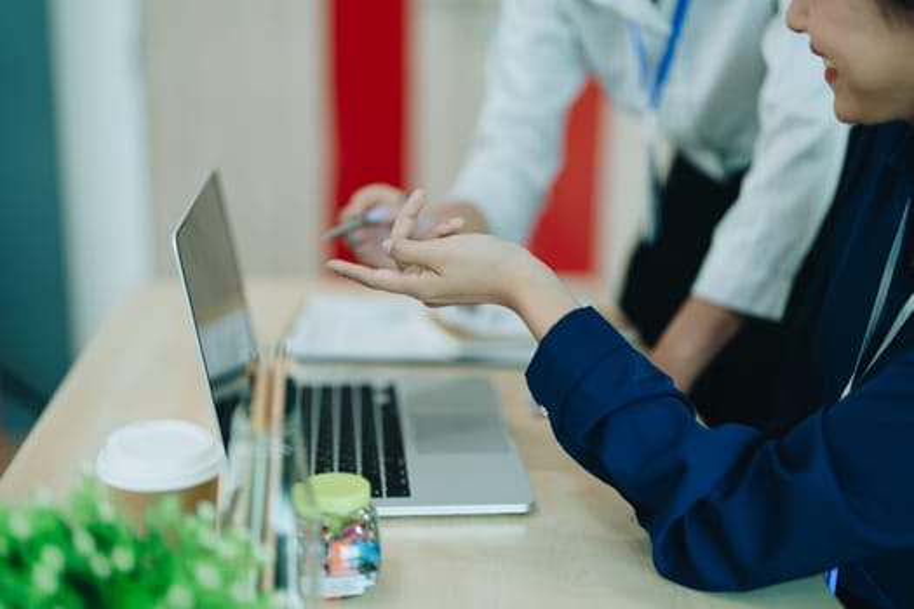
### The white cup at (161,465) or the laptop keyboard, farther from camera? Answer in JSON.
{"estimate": "laptop keyboard"}

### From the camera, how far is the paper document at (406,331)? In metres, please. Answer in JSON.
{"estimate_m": 1.58}

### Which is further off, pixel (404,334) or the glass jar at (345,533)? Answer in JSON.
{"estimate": "pixel (404,334)"}

